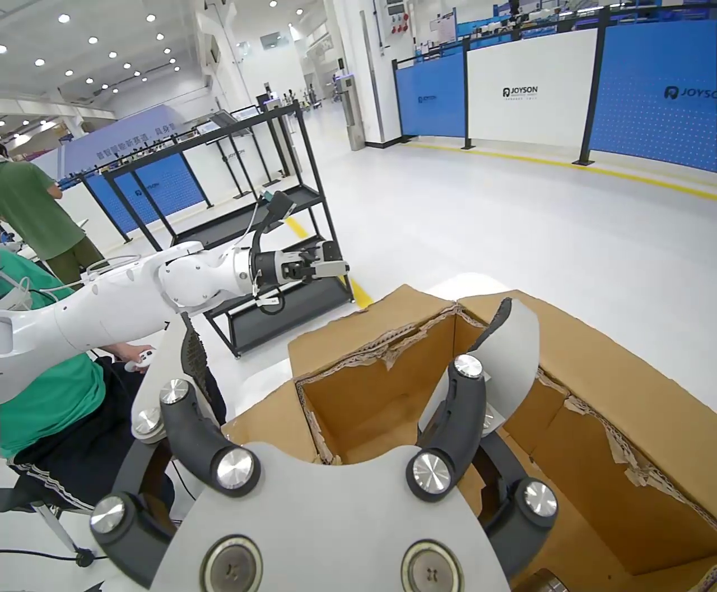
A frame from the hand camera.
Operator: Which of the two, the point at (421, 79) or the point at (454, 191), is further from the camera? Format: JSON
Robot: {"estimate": "point at (421, 79)"}
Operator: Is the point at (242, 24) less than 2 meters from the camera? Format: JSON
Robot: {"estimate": false}
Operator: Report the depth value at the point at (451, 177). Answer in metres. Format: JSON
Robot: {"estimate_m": 2.74}
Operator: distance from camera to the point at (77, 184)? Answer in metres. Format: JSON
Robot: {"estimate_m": 3.23}
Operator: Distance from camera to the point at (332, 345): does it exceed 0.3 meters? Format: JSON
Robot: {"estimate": true}
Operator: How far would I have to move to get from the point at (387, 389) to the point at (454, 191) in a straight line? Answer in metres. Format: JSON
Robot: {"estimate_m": 2.55}
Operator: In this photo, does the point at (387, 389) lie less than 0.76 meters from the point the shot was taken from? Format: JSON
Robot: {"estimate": true}
